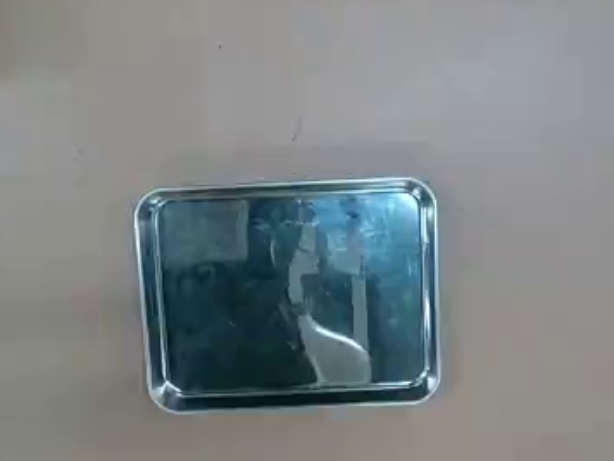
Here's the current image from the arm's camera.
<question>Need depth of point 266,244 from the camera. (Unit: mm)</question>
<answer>604 mm</answer>
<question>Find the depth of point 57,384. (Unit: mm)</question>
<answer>632 mm</answer>
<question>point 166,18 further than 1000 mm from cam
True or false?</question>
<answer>false</answer>
